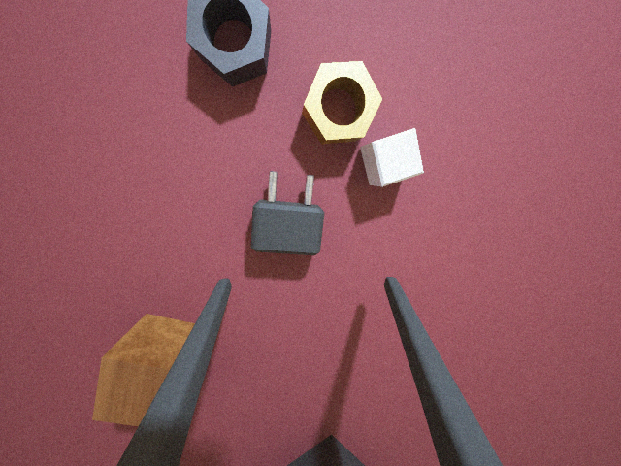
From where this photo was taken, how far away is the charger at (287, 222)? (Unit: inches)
Depth: 5 in.
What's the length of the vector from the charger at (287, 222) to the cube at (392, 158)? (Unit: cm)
I'd say 6 cm.
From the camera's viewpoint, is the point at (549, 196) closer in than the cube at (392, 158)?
nope
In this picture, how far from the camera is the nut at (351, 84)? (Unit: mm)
Somewhere near 117 mm.
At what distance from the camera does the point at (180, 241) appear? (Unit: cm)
14 cm from the camera.
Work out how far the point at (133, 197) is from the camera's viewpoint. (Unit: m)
0.13 m, roughly.
